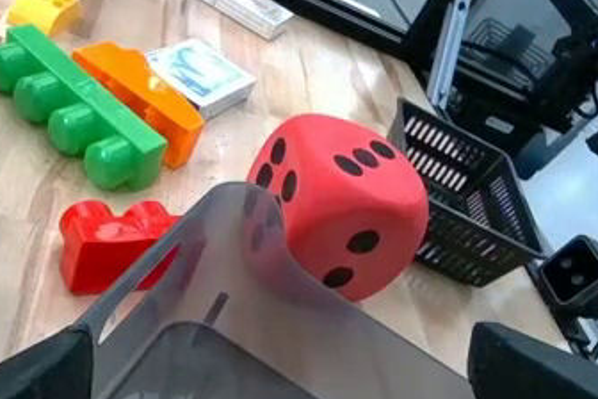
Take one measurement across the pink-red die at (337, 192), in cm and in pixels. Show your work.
True size ≈ 10.7 cm
Edges: (282, 125), (403, 271)
Size in pixels = √((403 - 282)² + (271 - 125)²) = 190 px
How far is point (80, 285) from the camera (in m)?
0.268
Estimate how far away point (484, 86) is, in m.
0.787
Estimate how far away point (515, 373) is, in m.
0.092
